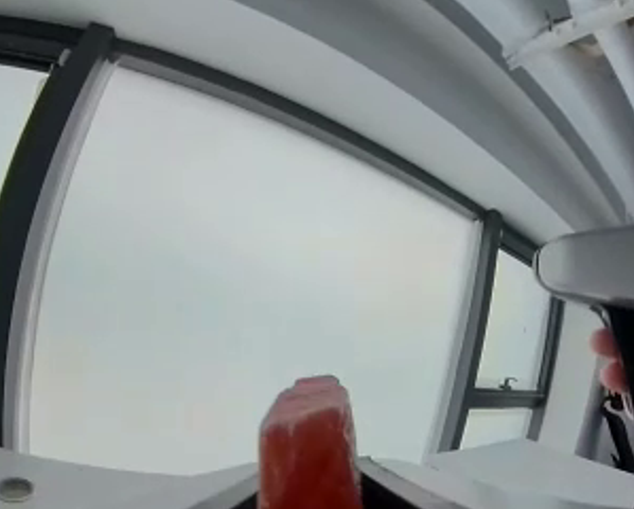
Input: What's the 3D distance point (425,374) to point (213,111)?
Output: ~127.4cm
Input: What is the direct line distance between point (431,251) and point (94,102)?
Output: ~129.3cm
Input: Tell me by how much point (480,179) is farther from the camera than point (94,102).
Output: ~41.2cm
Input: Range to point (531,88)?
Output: ~93.8cm
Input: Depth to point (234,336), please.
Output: ~92.3cm
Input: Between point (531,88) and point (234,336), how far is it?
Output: ~127.2cm
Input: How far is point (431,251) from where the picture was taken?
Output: ~131.6cm
